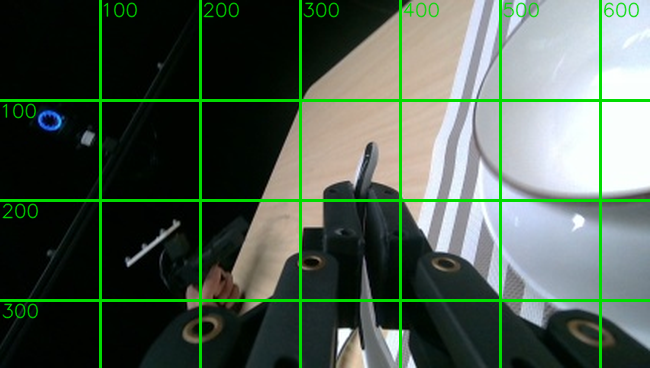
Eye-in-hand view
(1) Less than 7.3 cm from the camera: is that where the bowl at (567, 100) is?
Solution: No
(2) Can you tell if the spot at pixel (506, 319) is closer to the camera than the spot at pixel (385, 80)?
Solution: Yes
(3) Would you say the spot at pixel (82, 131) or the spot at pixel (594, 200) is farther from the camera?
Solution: The spot at pixel (82, 131)
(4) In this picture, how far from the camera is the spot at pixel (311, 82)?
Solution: 148.9 cm
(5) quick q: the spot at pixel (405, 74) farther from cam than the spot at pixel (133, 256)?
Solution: No
